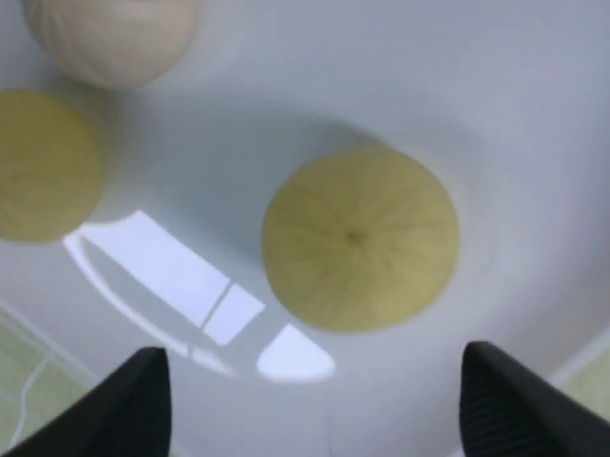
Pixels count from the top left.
The point at [596, 311] is at a depth of 6.6 in.
Of the point at [537, 142] and the point at [234, 207], the one farther from the camera is the point at [234, 207].
Given the point at [436, 69] and the point at [183, 159], the farther one from the lens is the point at [183, 159].
The camera sees the point at [589, 27] at a depth of 5.7 in.
The point at [183, 159] lies at a distance from the point at [234, 207] of about 0.9 in.
The point at [298, 88] appears at a camera distance of 6.9 in.
